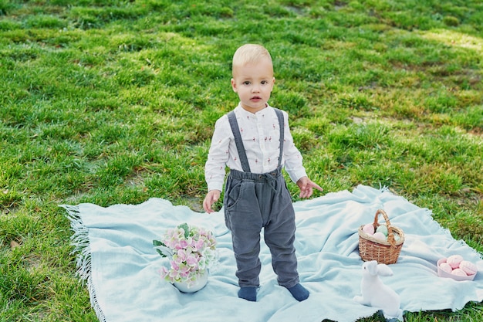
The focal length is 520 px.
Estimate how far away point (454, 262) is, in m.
3.332
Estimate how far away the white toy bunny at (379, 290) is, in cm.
289.6
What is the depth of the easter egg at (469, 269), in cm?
324.8
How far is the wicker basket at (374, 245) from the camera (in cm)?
335.9
